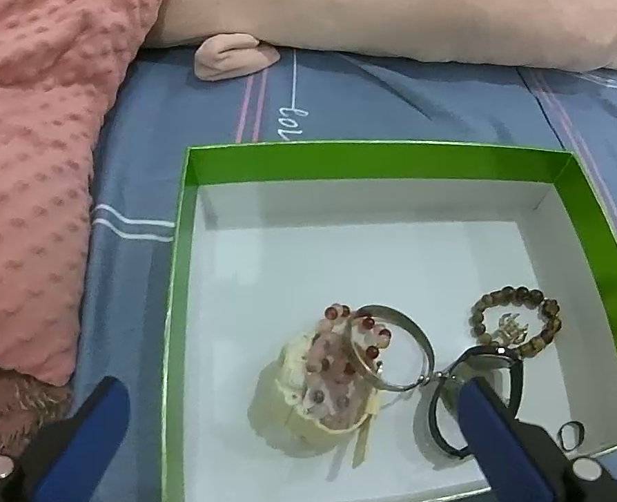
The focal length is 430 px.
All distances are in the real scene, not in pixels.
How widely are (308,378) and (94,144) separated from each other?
25.8 centimetres

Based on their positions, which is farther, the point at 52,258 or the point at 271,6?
the point at 271,6

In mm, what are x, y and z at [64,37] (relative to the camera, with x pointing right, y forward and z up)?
(-193, 268, 174)

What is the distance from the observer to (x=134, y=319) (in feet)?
0.857

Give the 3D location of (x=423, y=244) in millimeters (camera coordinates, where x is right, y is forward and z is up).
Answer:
(83, 300, 5)

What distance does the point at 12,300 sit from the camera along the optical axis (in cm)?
19.1

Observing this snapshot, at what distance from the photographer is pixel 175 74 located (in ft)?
1.315

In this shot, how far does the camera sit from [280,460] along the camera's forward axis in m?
0.220

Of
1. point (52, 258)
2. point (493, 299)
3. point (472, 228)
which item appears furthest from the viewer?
point (472, 228)

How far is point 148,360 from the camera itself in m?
0.248

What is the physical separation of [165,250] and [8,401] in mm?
152

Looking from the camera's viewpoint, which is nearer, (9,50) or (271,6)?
(9,50)

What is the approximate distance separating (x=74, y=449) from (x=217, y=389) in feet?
0.568

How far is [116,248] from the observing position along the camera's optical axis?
0.940ft

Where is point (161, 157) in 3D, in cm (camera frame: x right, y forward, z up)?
(-12.3, 33.7, 8.0)

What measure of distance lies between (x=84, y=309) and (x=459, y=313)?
253 millimetres

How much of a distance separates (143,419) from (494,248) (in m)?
0.272

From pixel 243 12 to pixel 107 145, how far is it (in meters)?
0.186

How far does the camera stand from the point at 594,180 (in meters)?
0.354

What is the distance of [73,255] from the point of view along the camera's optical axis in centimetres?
24.6

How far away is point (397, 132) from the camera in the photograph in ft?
1.197

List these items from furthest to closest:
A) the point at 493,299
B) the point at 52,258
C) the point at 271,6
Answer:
the point at 271,6
the point at 493,299
the point at 52,258

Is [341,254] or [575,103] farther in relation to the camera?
[575,103]
